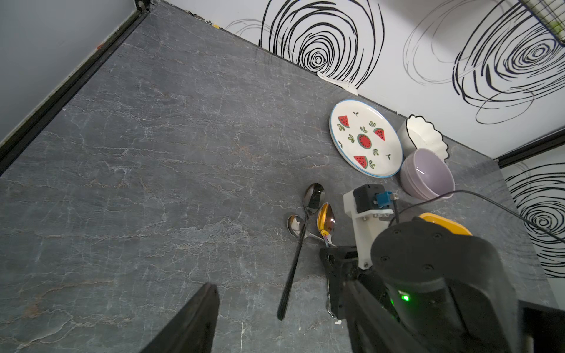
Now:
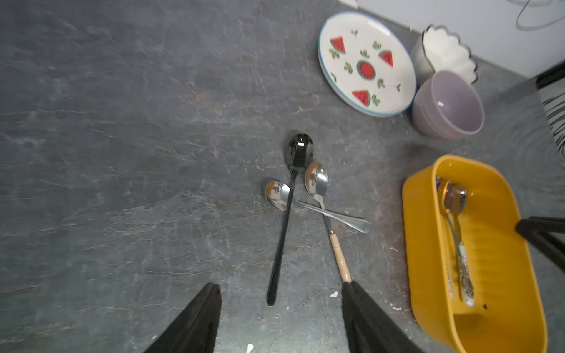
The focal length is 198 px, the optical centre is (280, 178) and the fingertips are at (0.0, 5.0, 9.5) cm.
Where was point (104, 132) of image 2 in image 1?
[173, 168]
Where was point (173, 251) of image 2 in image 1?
[213, 266]
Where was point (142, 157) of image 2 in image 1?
[198, 189]
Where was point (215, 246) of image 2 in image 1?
[245, 267]
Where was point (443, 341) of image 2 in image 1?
out of view
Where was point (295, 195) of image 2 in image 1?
[308, 232]
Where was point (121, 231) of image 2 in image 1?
[176, 245]
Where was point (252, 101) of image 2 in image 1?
[279, 156]
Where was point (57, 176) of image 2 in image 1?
[137, 197]
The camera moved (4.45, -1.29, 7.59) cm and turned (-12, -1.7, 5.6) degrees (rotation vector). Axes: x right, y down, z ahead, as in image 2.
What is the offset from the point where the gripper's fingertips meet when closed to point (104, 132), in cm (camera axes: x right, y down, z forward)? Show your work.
Same point in image 1: (173, 168)
Lens distortion: small
Corrected for the turn = (173, 168) rotated by (12, 1.7, -5.6) degrees = (175, 136)
Disparity in x = 175 - 104 = 71 px
Pixels from centre = 175 - 280 = -105 px
Depth = (focal length * move right - pixels from centre * move ahead) / disparity = (198 * 4.45 - (-105) * 7.59) / 71 = (881.1 - (-796.95)) / 71 = 1678.05 / 71 = 23.6 cm
Right of the camera ≈ -21.0 cm
Down from the camera ≈ -5.2 cm
From the fingertips = (right, down, depth) - fingertips = (-21.0, -5.2, 23.6) - (0.0, 5.0, 9.5) = (-21.0, -10.2, 14.1) cm
Would closing now pinch that exact spot? no
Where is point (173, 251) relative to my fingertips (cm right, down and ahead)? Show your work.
Same point in image 1: (213, 266)
Lens distortion: small
Corrected for the turn = (213, 266) rotated by (12, 1.7, -5.6) degrees = (230, 225)
Disparity in x = 230 - 173 = 57 px
Pixels from centre = 230 - 280 = -50 px
Depth = (focal length * move right - pixels from centre * move ahead) / disparity = (198 * 4.45 - (-50) * 7.59) / 57 = (881.1 - (-379.5)) / 57 = 1260.6 / 57 = 22.1 cm
Right of the camera ≈ -11.9 cm
Down from the camera ≈ 7.6 cm
From the fingertips = (right, down, depth) - fingertips = (-11.9, 7.6, 22.1) - (0.0, 5.0, 9.5) = (-11.9, 2.6, 12.6) cm
Would closing now pinch that exact spot? no
